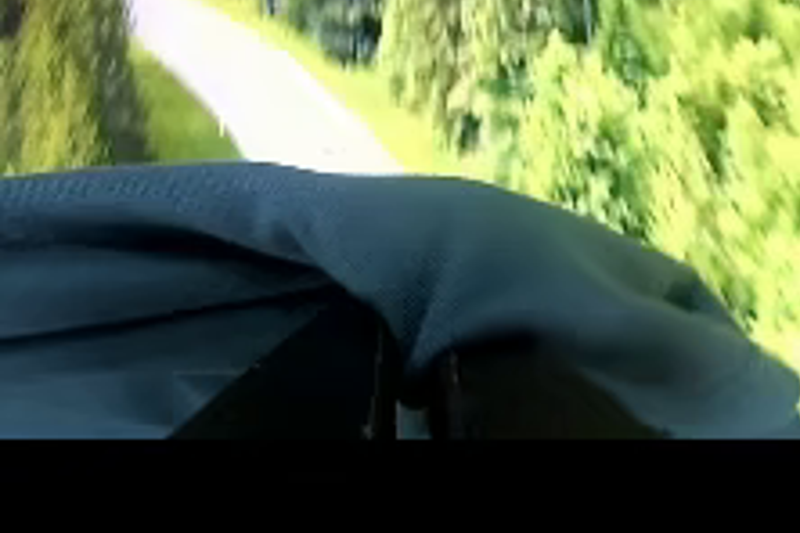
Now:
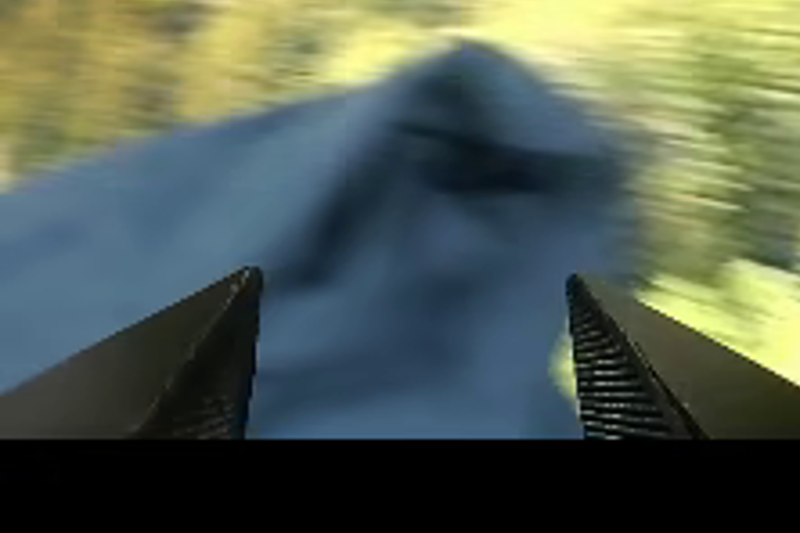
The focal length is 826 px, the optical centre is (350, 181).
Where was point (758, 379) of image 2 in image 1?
on the gripper
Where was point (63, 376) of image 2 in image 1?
on the gripper
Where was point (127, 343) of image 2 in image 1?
on the gripper
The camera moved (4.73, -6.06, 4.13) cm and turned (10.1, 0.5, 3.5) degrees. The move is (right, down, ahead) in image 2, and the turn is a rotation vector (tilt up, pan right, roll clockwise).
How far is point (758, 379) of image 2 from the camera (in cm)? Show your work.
In image 1: it moves with the camera, so can't triangulate
Depth by eye ~ 12.2 cm
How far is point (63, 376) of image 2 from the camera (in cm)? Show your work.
In image 1: it moves with the camera, so can't triangulate
Depth by eye ~ 11.9 cm
